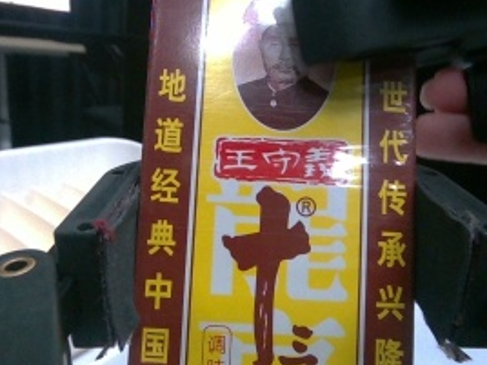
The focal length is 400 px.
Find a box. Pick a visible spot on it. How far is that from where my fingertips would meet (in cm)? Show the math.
Where the fingertips would meet: pixel (267, 183), depth: about 11.2 cm
Box: pixel (277, 305), depth: about 7.5 cm
Forward = object depth - fingertip depth = 7.5 - 11.2 = -3.7 cm
Right of the fingertips: about -0.1 cm
Down from the fingertips: about 2.3 cm
Straight-line distance = sqrt(forward^2 + right^2 + down^2) = sqrt((-3.7)^2 + (-0.1)^2 + 2.3^2) = 4.4 cm
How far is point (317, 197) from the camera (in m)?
0.08
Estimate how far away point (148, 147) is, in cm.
7.8
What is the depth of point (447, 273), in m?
0.07
